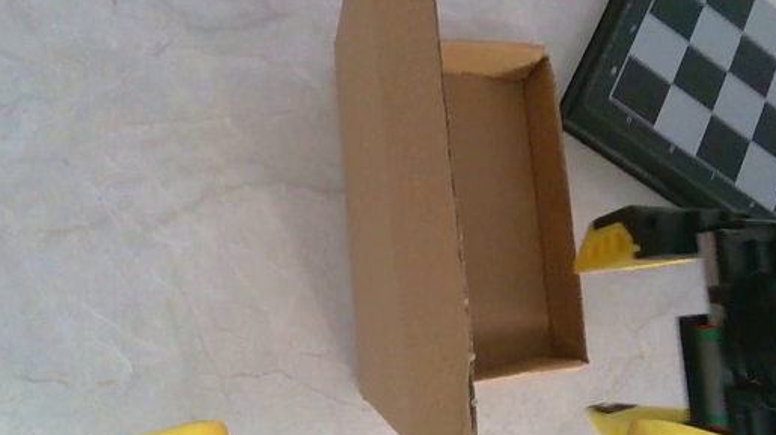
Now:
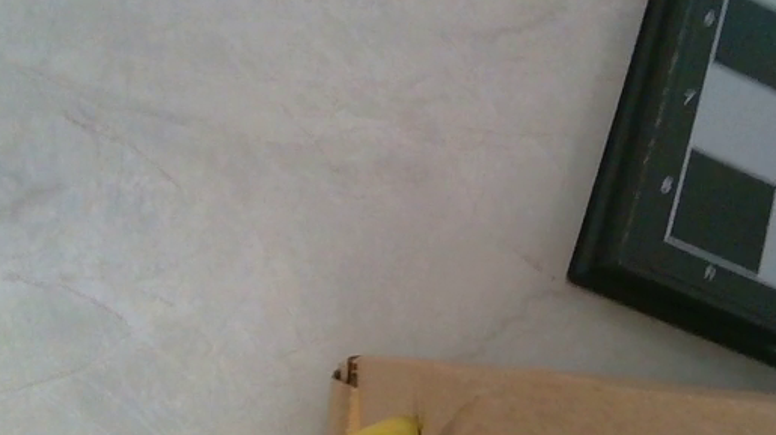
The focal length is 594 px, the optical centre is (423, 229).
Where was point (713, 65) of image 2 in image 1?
[648, 14]
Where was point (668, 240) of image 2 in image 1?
[610, 98]
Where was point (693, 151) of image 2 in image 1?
[630, 57]
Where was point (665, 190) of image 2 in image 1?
[612, 73]
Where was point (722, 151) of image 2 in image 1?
[645, 60]
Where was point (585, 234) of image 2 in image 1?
[565, 98]
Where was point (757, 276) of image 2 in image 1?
[653, 126]
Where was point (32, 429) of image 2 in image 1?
[269, 137]
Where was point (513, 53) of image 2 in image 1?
out of view
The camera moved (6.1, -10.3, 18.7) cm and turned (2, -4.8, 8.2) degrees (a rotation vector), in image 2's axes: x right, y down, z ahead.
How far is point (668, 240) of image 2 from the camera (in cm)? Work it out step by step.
Same point in image 1: (610, 98)
Lens distortion: small
With the camera's turn undone = (610, 98) rotated by (-2, 4.8, -8.2) degrees = (645, 87)
Disparity in y = 87 - 240 = -153 px
Pixels from centre = 87 - 229 = -142 px
Depth = (focal length · move down - pixels from centre · move ahead) / disparity = (594 · (-10.3) - (-142) · 18.7) / (-153) = (-6118.2 - (-2655.4)) / (-153) = -3462.8 / (-153) = 22.6 cm
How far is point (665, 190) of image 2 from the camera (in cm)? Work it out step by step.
Same point in image 1: (612, 73)
Lens distortion: small
With the camera's turn undone = (612, 73) rotated by (-2, 4.8, -8.2) degrees = (643, 61)
Disparity in y = 61 - 190 = -129 px
Pixels from centre = 61 - 229 = -168 px
Depth = (focal length · move down - pixels from centre · move ahead) / disparity = (594 · (-10.3) - (-168) · 18.7) / (-129) = (-6118.2 - (-3141.6)) / (-129) = -2976.6 / (-129) = 23.1 cm
